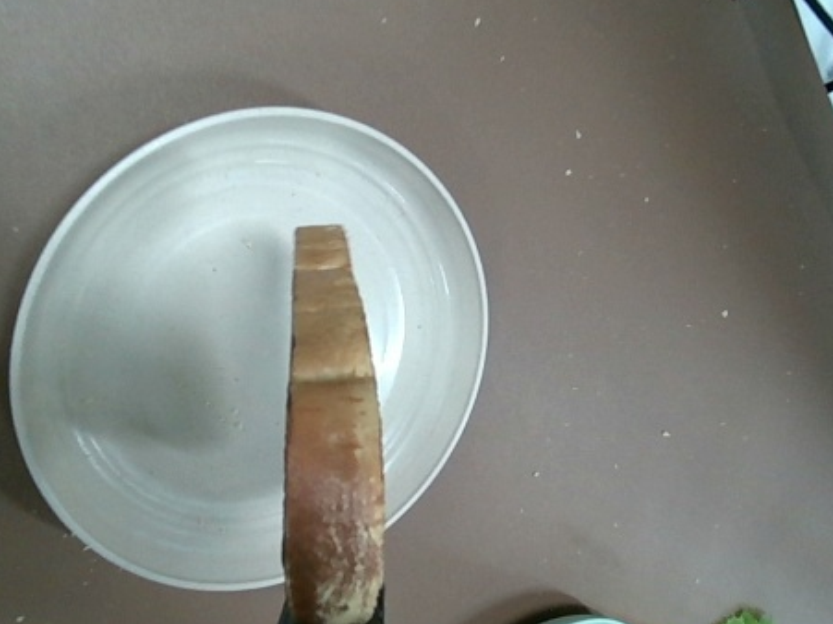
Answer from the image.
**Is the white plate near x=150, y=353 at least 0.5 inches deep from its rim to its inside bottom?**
Yes.

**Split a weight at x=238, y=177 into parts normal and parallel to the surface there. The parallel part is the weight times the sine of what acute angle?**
Approx. 14°.

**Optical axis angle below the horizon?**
Approx. 53°.

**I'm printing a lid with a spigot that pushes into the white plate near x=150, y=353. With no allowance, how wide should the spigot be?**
Approx. 7.4 inches.

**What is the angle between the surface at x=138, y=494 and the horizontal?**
Approx. 15°.

